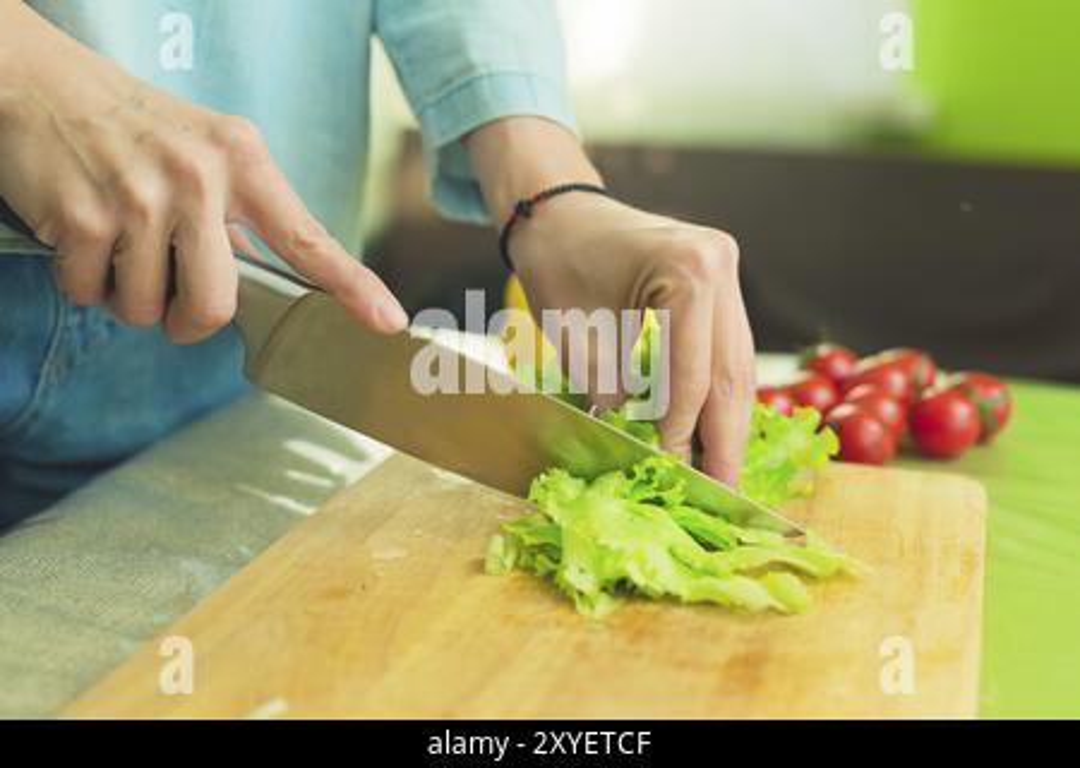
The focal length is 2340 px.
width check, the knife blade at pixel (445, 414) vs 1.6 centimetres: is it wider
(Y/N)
Y

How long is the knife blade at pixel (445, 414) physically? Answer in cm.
21.5 centimetres

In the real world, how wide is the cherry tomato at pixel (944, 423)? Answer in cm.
3.0 centimetres

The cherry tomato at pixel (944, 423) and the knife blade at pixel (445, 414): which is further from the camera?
the cherry tomato

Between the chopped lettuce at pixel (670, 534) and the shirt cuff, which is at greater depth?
the shirt cuff

